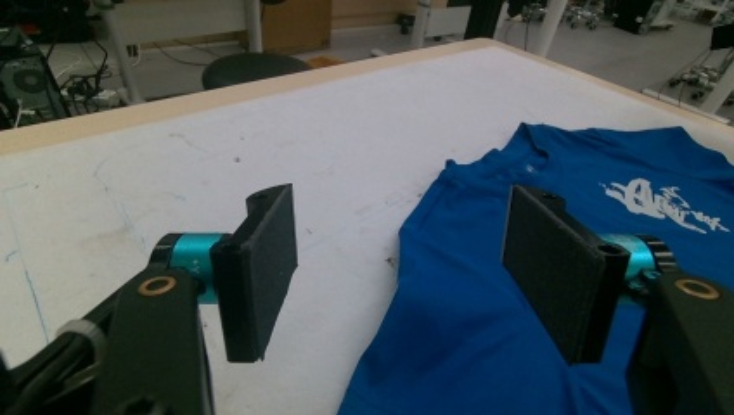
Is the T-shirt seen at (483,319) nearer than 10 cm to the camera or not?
No.
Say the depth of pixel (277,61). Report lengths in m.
1.093 m.
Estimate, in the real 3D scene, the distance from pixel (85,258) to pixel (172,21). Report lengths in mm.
1599 mm.
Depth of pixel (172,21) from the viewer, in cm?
148.0 cm.
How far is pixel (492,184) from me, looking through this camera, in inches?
12.0 in.
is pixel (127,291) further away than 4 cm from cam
Yes.
